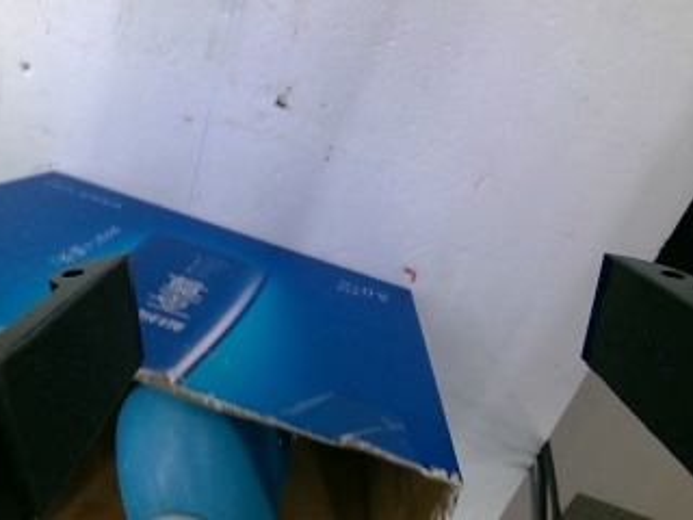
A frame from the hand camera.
In terms of depth, which comes first from the camera: the point at column 343, row 96 or the point at column 68, row 263?
Answer: the point at column 68, row 263
what depth is the point at column 438, row 239 at
Roughly is fine. Spell it out.
Answer: thirty-one centimetres
Ranking the point at column 157, row 185 and the point at column 336, row 397 by distance from the camera, which comes out farther?
Answer: the point at column 157, row 185
depth of the point at column 297, row 237
Roughly is fine. Spell it out.
Answer: thirty-one centimetres
Determine whether the point at column 187, row 128 is positioned at a distance of less than 46 centimetres from the camera.
Answer: yes
If you measured straight from the point at column 336, row 397 to the point at column 438, row 239 with a ruler, what would you get? Roughly is fine. Spell it out.
Answer: sixteen centimetres
